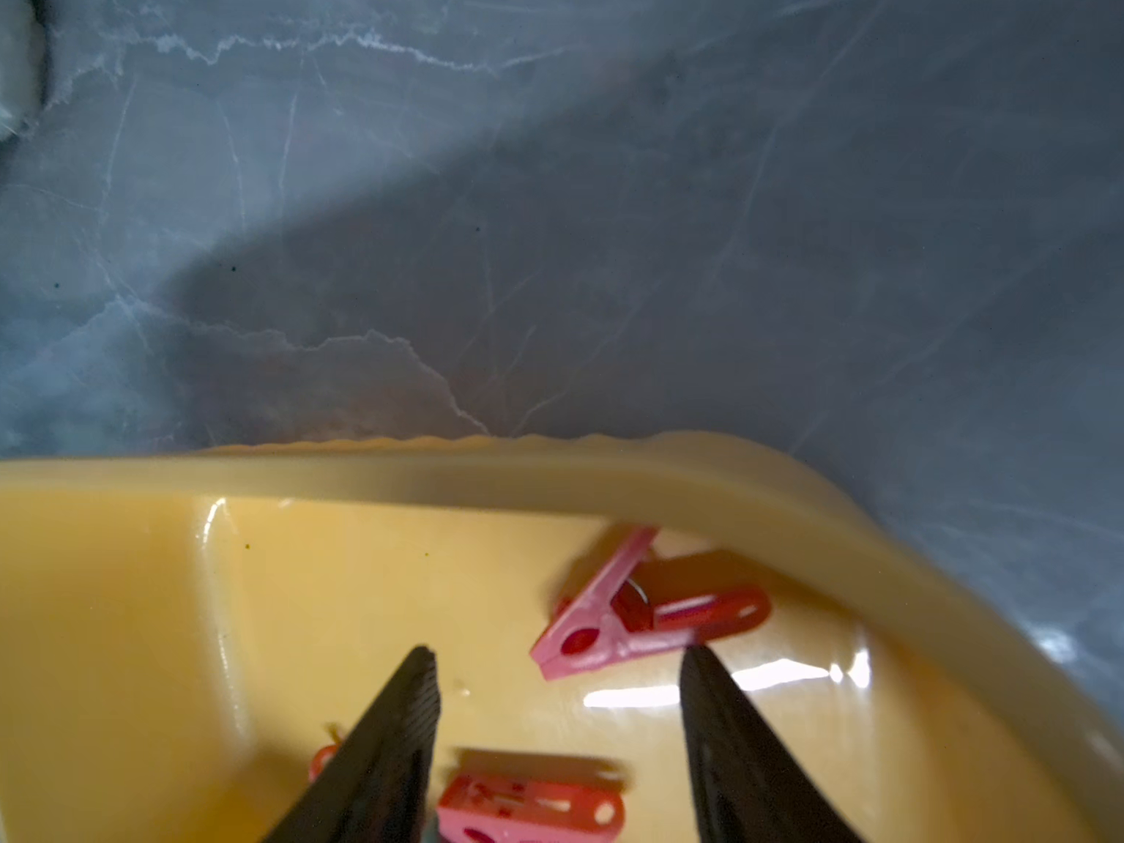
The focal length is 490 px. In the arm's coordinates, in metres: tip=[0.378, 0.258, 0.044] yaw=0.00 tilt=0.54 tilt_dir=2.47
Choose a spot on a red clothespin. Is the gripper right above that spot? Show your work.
Red clothespin: at (608, 628)
Going straight down, the gripper lands at: (588, 612)
Error right in the image ~ 0.005 m
Error up in the image ~ -0.002 m
Image right, in the arm's axes = (cos(yaw), sin(yaw)) = (cos(0.00), sin(0.00)) = (1.000, 0.000)
Image up, in the arm's axes = (-sin(yaw), cos(yaw)) = (0.000, 1.000)
Move = error right * image right + error up * image up = 0.005 * (1.000, 0.000) + (-0.002) * (0.000, 1.000) = (0.005, -0.002) m
Target = tip + move = (0.378, 0.258) + (0.005, -0.002) = (0.383, 0.256) m
Distance to move = sqrt(0.005**2 + (-0.002)**2) = 0.005 m
Lined up (within 0.02 m)? 0.005 < 0.02, so yes
